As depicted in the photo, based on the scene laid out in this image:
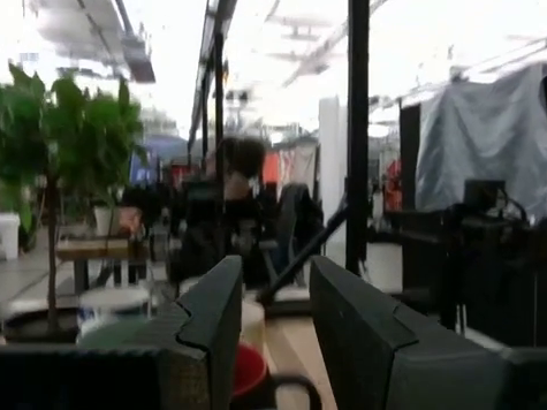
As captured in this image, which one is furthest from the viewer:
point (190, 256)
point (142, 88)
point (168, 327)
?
point (142, 88)

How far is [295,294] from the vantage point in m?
0.871

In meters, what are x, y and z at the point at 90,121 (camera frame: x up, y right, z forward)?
(0.102, -0.224, 0.440)

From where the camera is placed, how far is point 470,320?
2885 millimetres

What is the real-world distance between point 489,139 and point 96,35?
404.7cm

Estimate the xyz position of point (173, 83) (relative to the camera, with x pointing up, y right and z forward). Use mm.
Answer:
(1550, -1285, 4684)

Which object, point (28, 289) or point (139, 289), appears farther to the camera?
point (28, 289)

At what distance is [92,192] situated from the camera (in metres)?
0.468

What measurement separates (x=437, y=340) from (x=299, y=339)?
2.145ft

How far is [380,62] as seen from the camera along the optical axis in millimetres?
4212

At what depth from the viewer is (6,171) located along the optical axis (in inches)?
16.21

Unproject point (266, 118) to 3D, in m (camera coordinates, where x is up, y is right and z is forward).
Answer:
(1.171, -0.105, 5.051)

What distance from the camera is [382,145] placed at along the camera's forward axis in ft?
14.615

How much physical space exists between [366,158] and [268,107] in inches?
173.37

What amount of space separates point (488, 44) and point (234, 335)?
460.1 centimetres

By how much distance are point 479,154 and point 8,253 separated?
5489 mm

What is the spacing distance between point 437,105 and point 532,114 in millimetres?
747

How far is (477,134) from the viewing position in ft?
8.895

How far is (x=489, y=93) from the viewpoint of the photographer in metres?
2.632

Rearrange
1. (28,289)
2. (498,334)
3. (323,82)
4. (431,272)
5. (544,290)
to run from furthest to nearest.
(323,82) → (28,289) → (498,334) → (544,290) → (431,272)

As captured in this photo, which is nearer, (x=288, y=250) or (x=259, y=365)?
(x=259, y=365)

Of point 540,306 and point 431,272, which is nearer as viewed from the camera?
point 431,272

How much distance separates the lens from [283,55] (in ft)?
15.706
